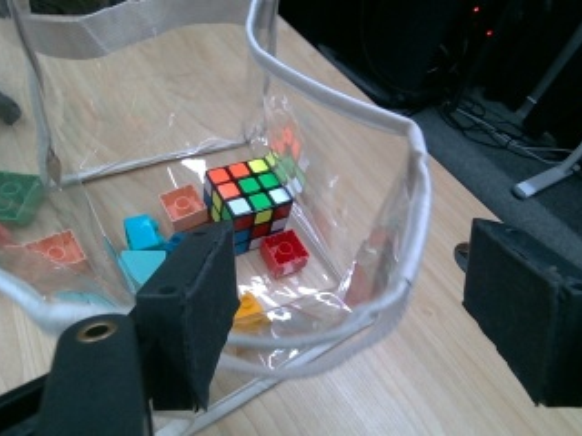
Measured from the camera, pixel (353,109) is 18 centimetres away.
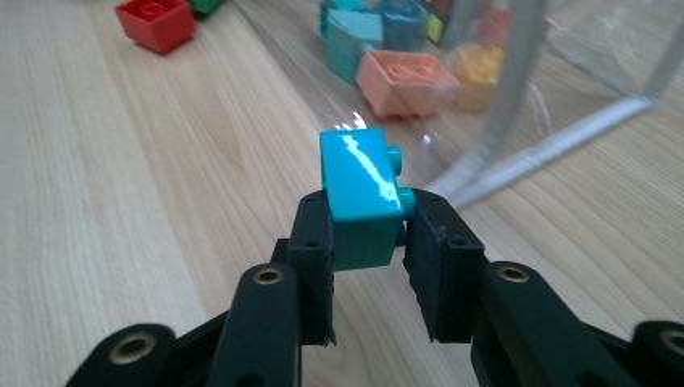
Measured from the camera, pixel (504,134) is 12 centimetres away.
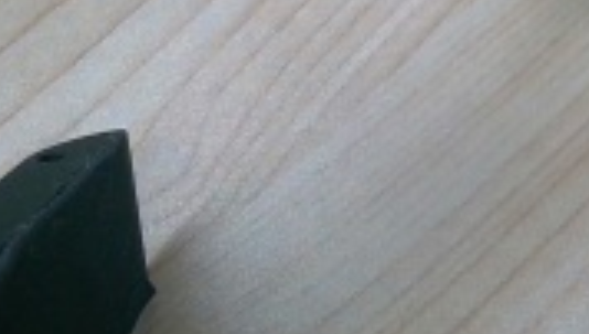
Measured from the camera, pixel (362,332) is 10 centimetres away.
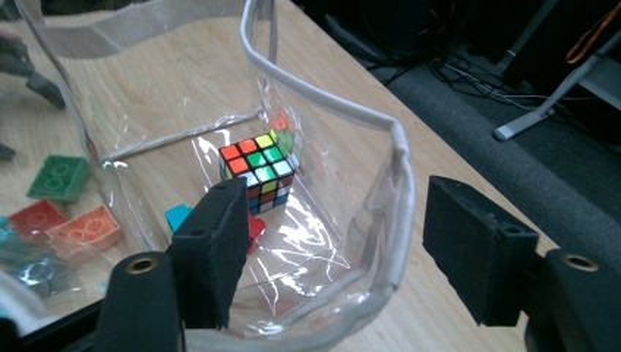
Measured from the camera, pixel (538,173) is 145 centimetres away.
